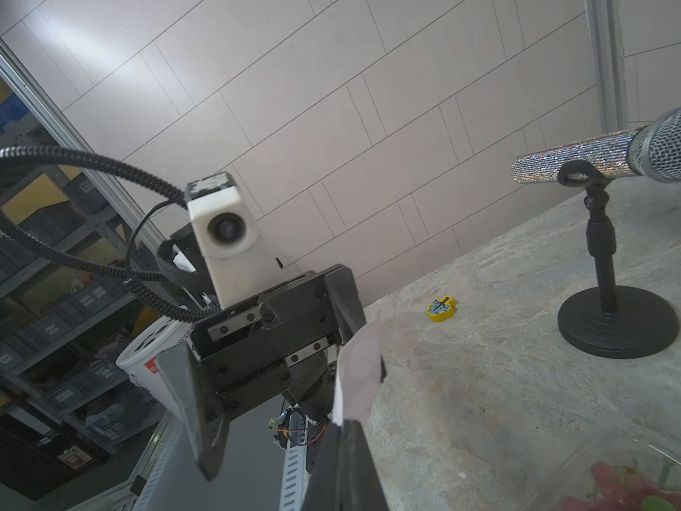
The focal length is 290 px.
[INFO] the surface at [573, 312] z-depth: 40 centimetres
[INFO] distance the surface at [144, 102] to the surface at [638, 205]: 98 centimetres
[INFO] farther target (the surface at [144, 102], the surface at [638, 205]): the surface at [144, 102]
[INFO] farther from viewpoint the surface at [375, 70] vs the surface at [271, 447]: the surface at [375, 70]
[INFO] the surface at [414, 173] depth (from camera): 68 centimetres
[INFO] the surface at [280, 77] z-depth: 61 centimetres
